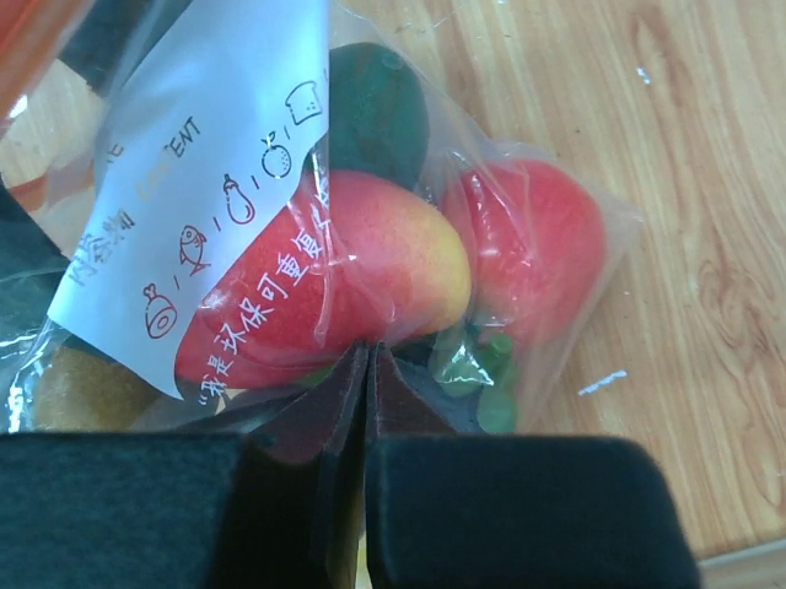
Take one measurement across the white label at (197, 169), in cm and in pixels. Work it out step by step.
Actual size: about 4.9 cm
Edges: (107, 120), (275, 213)
Size in the image = sqrt((275 - 107)^2 + (213 - 120)^2) = 192 px
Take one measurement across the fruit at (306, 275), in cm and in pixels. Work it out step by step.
Actual size: about 8.0 cm
Edges: (197, 313), (451, 226)
Size in the image = sqrt((451 - 197)^2 + (313 - 226)^2) = 268 px
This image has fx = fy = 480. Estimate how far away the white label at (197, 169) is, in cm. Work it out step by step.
Distance = focal length * actual size / size in the image = 480 * 4.9 / 192 = 12.2 cm
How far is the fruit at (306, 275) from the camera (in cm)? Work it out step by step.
Distance = focal length * actual size / size in the image = 480 * 8.0 / 268 = 14.3 cm
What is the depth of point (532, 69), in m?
0.241
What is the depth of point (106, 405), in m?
0.133
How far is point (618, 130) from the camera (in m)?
0.239
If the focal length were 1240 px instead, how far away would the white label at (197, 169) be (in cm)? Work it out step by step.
Distance = focal length * actual size / size in the image = 1240 * 4.9 / 192 = 31.6 cm
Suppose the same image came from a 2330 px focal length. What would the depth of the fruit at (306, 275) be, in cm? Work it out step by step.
Distance = focal length * actual size / size in the image = 2330 * 8.0 / 268 = 69.6 cm
